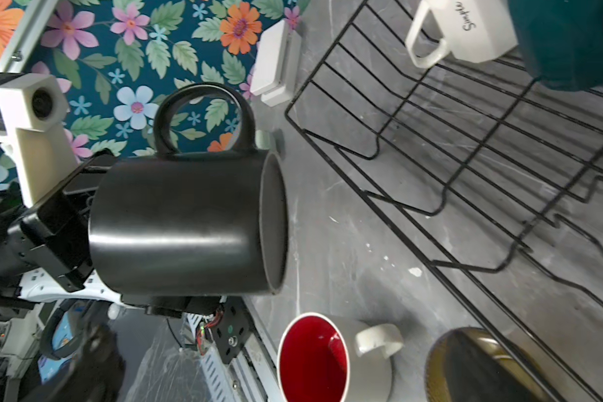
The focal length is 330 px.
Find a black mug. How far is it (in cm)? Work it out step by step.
Pixel: (189, 231)
Opposite edges: (186, 86), (189, 295)
Apparent span = √((189 - 186)² + (295 - 86)²) = 209 px
Real span ≈ 11.6 cm
Depth = focal length · real span / apparent span = 330 · 11.6 / 209 = 18.3 cm
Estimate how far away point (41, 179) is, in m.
0.24
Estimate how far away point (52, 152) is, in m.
0.24
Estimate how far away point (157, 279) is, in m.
0.18
